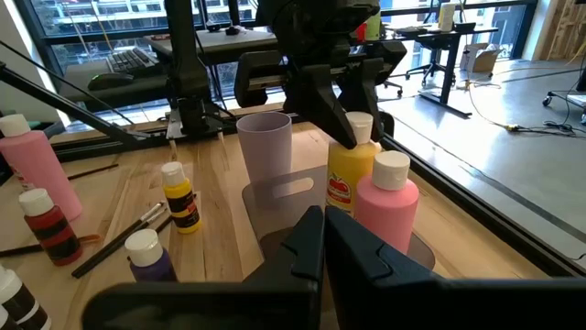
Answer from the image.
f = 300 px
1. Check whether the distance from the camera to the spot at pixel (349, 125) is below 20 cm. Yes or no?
No
